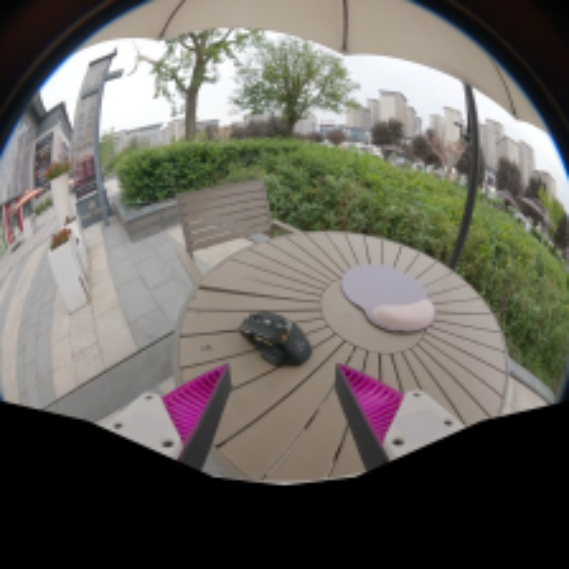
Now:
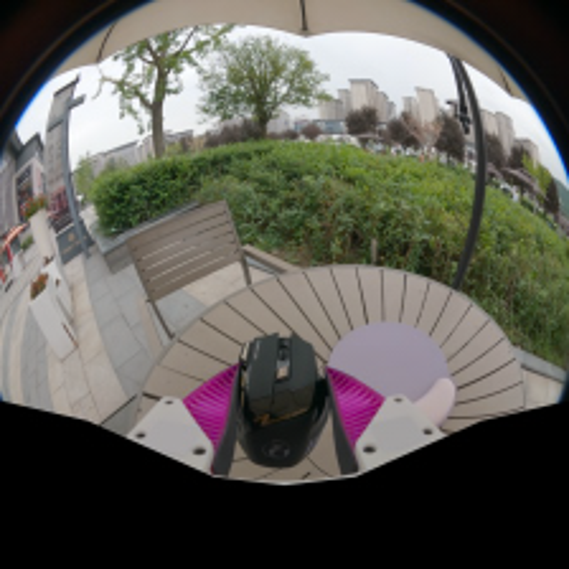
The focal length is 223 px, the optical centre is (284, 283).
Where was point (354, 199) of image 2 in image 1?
[369, 201]
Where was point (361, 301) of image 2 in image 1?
[366, 253]
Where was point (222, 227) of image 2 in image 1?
[257, 201]
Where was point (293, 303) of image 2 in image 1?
[317, 247]
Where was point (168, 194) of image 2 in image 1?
[196, 176]
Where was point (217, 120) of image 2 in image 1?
[247, 113]
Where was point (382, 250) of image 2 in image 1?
hidden
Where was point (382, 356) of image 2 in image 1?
[379, 281]
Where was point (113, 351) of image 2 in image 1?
[127, 307]
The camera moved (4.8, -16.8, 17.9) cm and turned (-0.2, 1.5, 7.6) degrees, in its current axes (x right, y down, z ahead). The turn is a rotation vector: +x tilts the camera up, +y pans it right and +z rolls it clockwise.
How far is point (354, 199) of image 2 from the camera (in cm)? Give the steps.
Match in image 1: (369, 201)
Lens distortion: too large to triangulate
Estimated depth: about 171.3 cm
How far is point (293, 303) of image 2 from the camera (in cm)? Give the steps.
Match in image 1: (317, 247)
Lens distortion: small
Without the rotation = (317, 247) rotated by (0.2, -1.5, -7.6) degrees = (306, 243)
Disparity in y = 243 - 303 = -60 px
Pixels from centre = 243 - 283 = -40 px
Depth = (focal length * move down - pixels from centre * move ahead) / disparity = (223 * (-16.8) - (-40) * 17.9) / (-60) = (-3746.4 - (-716)) / (-60) = -3030.4 / (-60) = 50.5 cm
